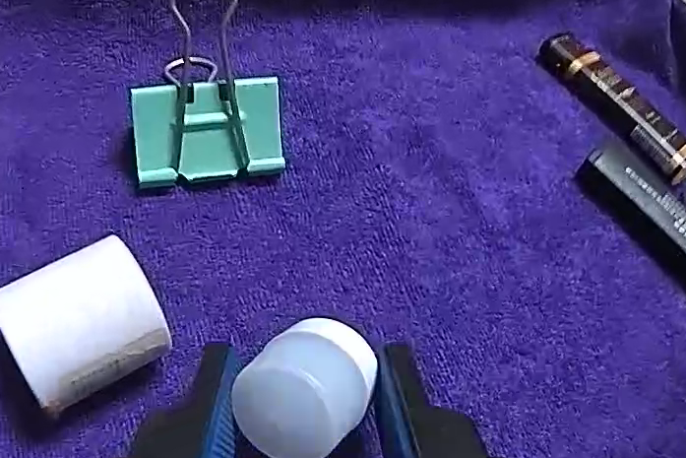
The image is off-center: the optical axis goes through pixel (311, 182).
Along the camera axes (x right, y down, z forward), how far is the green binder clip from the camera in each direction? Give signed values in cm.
(-2.6, -2.0, 16.3)

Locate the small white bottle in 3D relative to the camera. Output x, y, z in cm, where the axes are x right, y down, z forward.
(0.0, 3.2, 10.3)

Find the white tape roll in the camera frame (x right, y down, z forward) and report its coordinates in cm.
(-4.3, 2.1, 11.0)

